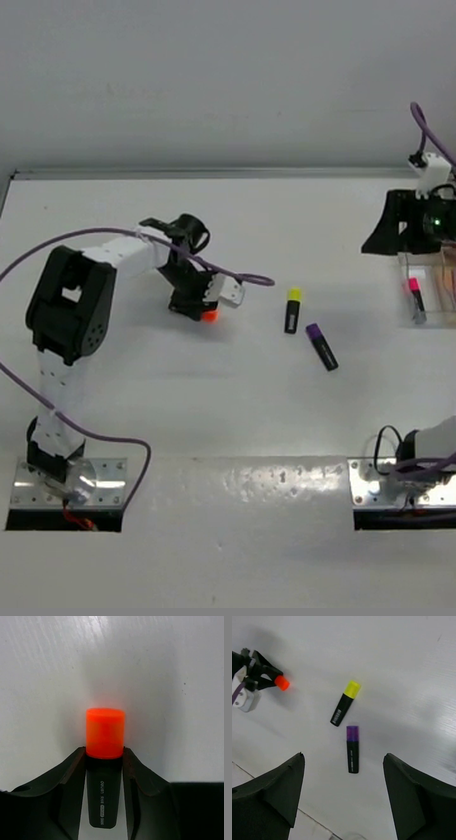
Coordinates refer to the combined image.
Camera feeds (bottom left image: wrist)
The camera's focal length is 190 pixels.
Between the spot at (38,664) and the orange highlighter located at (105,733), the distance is 6.5 centimeters.
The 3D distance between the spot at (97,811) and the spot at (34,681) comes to 10.8 centimeters.
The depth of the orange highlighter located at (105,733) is 12.7 centimeters.
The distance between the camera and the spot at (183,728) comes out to 14.5 centimeters.
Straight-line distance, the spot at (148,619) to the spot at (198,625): 3.1 centimeters.
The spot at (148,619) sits 11.9 centimeters from the camera.
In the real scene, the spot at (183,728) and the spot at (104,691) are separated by 6.5 centimeters, point to point.
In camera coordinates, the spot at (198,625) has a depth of 12.0 centimeters.
